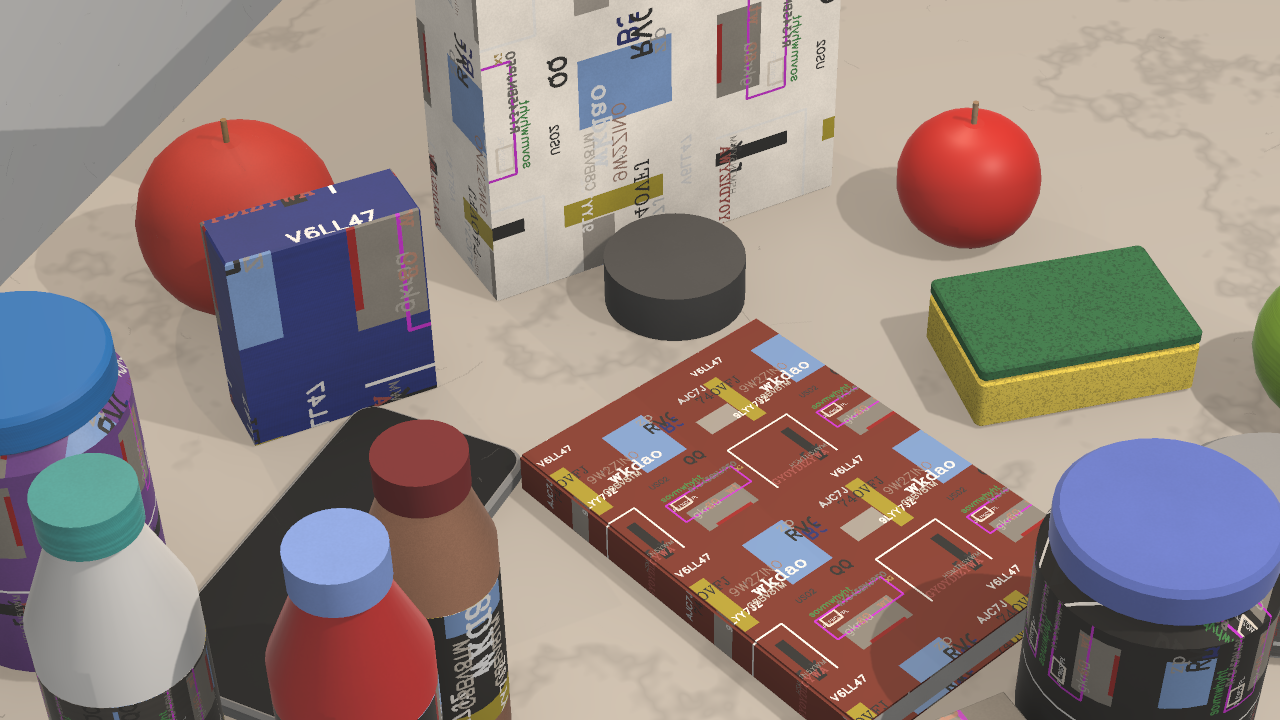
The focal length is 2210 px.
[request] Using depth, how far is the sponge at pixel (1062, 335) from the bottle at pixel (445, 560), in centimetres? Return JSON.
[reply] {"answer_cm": 29.1}
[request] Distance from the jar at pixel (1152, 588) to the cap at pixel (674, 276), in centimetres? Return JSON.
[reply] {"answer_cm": 29.4}
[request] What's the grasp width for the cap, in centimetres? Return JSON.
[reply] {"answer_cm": 5.7}
